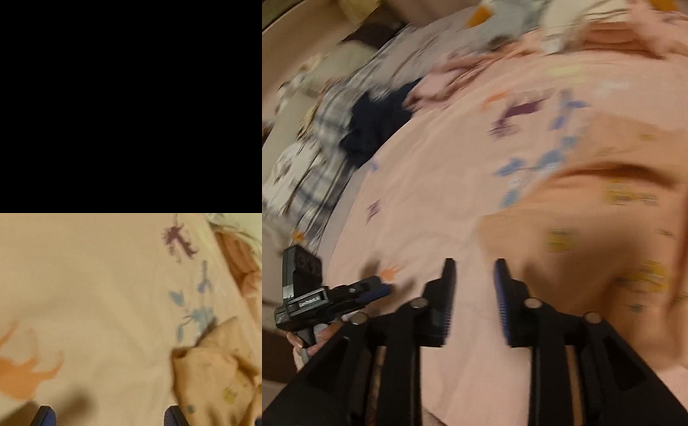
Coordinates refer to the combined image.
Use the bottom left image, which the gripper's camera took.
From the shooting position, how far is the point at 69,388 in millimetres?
140

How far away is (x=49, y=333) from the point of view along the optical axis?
13.8 cm

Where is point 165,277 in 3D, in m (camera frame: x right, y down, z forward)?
(0.041, -0.050, 0.285)

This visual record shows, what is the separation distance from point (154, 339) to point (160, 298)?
0.171 feet

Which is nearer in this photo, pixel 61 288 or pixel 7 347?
pixel 7 347

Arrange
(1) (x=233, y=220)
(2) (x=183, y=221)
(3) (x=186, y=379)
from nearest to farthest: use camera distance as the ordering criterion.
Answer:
(3) (x=186, y=379) < (2) (x=183, y=221) < (1) (x=233, y=220)

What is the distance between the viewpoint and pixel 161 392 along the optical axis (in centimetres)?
21.8

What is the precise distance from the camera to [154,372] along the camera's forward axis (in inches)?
8.53

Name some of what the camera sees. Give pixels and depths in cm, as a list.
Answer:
- bedspread (35, 255): 14.4 cm

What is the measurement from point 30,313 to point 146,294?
0.434ft

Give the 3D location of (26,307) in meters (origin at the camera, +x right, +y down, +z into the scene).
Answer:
(-0.059, -0.008, 0.130)

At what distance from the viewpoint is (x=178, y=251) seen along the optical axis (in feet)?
1.122

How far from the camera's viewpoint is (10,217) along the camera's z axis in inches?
5.26

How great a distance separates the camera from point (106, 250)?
0.204 meters

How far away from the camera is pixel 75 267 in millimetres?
171

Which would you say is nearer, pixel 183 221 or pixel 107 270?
pixel 107 270

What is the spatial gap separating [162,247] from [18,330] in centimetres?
22.6

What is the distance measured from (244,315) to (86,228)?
543mm
